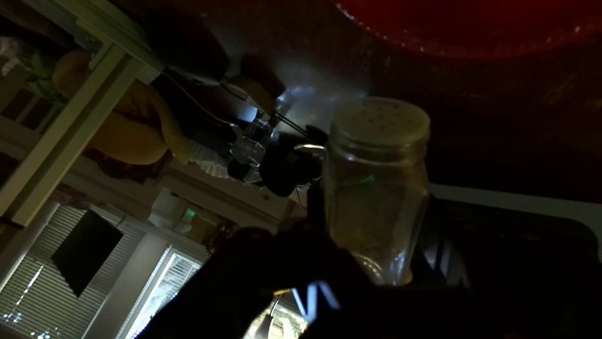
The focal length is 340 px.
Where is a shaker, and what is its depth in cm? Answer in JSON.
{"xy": [376, 197], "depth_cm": 14.3}
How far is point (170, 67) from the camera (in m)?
0.426
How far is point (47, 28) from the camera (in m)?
0.578
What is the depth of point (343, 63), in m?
0.321
